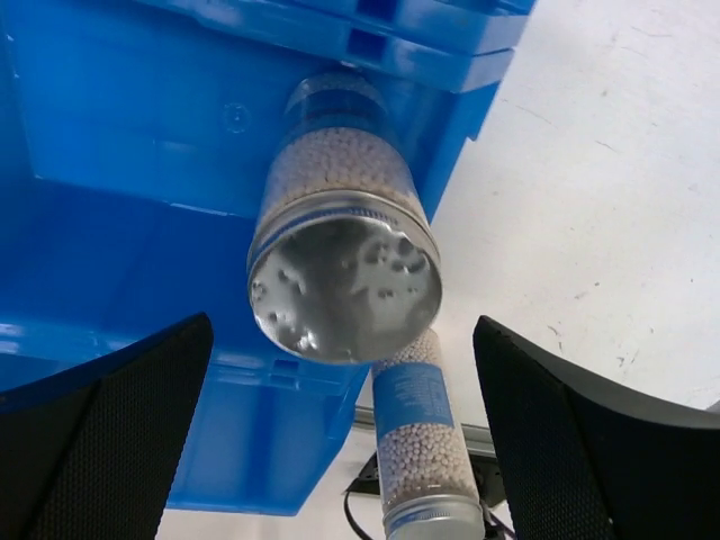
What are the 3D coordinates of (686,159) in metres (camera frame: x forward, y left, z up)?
(0.274, -0.205, 0.074)

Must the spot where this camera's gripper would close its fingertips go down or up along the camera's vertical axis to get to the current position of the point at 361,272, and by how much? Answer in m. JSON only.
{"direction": "up", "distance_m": 0.018}

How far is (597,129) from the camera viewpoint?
0.258 metres

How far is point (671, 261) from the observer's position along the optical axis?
0.327m

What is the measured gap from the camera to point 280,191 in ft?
0.415

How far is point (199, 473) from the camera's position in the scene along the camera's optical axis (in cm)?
29.4

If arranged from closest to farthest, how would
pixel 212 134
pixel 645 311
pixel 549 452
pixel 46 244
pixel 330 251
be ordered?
pixel 549 452
pixel 330 251
pixel 46 244
pixel 212 134
pixel 645 311

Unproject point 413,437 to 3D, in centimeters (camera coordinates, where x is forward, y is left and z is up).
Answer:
(26.0, -3.1, -9.5)

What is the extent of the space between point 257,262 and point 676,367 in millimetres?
444

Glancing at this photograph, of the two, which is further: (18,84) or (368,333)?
(18,84)

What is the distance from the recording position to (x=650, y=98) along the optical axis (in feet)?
0.815

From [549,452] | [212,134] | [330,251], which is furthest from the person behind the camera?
[212,134]

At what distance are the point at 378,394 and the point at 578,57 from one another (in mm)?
232

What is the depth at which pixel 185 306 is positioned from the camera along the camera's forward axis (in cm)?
20.5

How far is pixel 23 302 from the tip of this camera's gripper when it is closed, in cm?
13.7

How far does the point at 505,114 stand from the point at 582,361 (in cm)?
25.1

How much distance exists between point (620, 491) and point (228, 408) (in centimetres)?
31.2

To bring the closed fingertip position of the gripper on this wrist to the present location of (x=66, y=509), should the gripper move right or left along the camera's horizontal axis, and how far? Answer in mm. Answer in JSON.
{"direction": "left", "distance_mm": 46}

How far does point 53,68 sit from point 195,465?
0.249 meters

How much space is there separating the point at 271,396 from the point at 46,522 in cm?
28.5

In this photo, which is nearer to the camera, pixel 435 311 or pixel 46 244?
pixel 435 311

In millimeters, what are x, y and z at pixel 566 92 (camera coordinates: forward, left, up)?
(244, -115, 103)

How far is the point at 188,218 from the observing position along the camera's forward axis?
26.0cm

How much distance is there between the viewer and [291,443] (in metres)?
0.329

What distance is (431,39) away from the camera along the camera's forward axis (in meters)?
0.122

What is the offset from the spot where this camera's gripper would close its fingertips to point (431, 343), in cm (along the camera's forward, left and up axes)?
(18.0, -5.9, -3.3)
